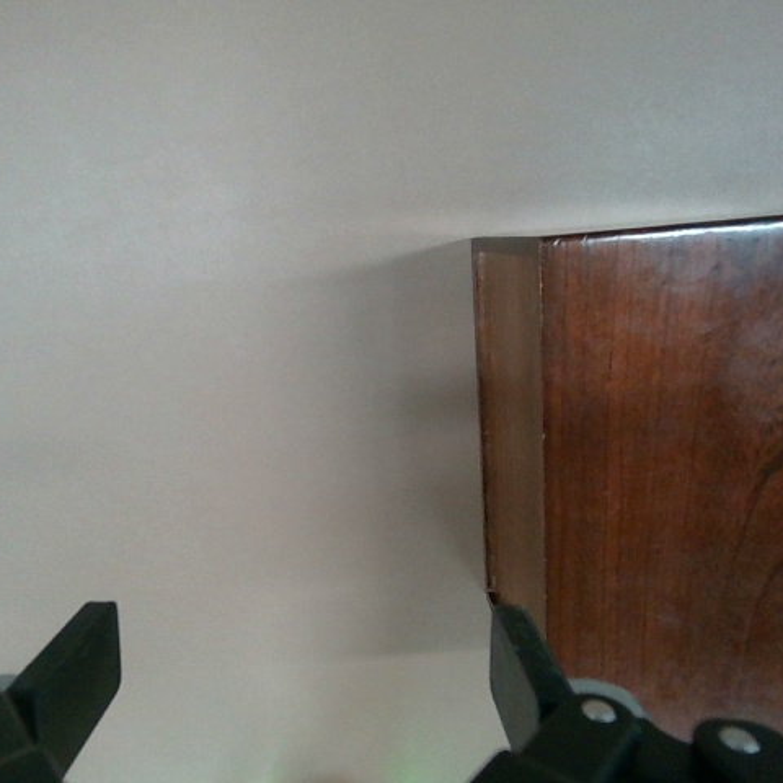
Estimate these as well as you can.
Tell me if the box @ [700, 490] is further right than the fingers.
yes
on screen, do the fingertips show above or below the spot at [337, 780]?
In the shot, the fingertips are above the spot at [337, 780].
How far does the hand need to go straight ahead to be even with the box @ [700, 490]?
21.2 centimetres in the pointing direction.
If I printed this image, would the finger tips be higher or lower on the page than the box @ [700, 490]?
In the image, the finger tips appear lower than the box @ [700, 490].
